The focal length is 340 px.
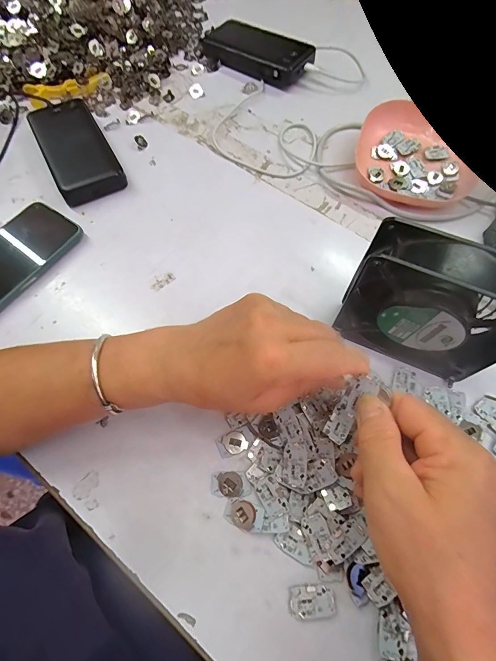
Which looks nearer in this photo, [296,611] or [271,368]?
[271,368]

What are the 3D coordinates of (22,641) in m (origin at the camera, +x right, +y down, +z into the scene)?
(-0.110, 0.152, 0.168)

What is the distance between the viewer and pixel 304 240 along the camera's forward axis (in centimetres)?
37.3

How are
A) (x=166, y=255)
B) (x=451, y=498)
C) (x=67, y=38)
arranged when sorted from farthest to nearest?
(x=67, y=38) > (x=166, y=255) > (x=451, y=498)

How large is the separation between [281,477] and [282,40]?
0.558m

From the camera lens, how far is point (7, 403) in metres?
0.224

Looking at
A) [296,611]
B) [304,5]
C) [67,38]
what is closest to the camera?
[296,611]

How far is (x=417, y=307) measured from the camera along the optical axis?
0.244 metres

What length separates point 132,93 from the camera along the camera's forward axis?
478 millimetres

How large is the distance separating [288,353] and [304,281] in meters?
0.177

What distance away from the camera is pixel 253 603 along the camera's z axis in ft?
0.783

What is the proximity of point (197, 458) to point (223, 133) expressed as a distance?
0.402m

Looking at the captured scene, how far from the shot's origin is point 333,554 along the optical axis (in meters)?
0.238

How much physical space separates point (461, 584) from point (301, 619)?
133mm

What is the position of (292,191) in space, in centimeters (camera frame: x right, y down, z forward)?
(5.3, -16.5, 40.6)

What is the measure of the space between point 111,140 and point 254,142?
0.602 feet

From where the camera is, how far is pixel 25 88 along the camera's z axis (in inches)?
18.42

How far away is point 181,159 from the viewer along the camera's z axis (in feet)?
1.393

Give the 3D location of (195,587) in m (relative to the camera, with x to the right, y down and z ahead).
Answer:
(-0.037, 0.182, 0.243)

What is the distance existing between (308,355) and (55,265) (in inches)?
11.80

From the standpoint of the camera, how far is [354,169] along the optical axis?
1.337ft

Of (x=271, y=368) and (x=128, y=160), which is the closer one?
(x=271, y=368)
